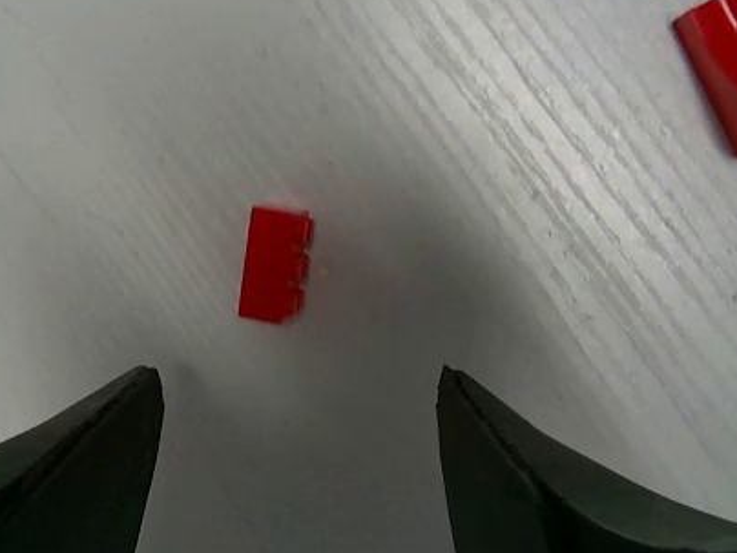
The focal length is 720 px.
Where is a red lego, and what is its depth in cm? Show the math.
Location: (269, 291)
Edges: (268, 322), (283, 210)
Size in pixels = √((283 − 268)² + (322 − 210)²) = 113 px
Actual size ≈ 2.4 cm
Distance from the camera = focal length × actual size ÷ size in pixels = 720 × 2.4 ÷ 113 = 15.3 cm
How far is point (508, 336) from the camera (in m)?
0.16
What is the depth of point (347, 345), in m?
0.17
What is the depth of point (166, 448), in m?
0.18
